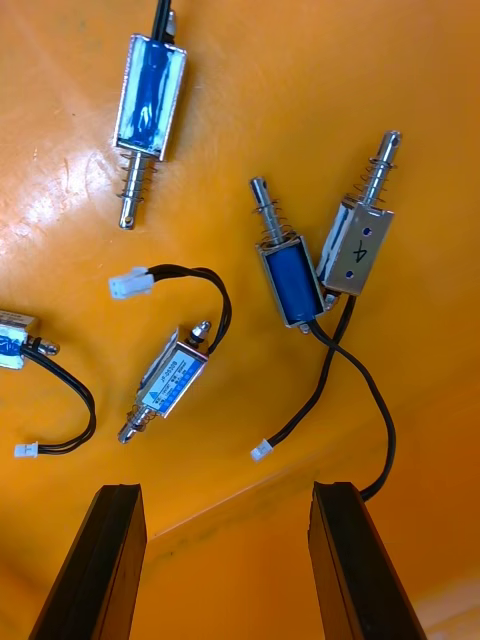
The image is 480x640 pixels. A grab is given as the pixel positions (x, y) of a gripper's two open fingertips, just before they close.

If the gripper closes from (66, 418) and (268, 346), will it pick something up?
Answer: No

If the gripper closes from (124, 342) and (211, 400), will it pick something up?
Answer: Yes

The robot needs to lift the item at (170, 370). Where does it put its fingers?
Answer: [[121, 357], [201, 403]]

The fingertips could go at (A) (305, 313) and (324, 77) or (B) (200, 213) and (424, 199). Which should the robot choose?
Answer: B

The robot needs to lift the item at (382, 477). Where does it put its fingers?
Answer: [[234, 297], [386, 287]]

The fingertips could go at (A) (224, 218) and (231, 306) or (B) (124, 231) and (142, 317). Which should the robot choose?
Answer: B

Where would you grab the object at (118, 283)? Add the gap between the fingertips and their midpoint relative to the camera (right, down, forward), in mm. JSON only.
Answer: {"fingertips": [[143, 234], [151, 314]], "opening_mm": 29, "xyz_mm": [-29, -12, 136]}

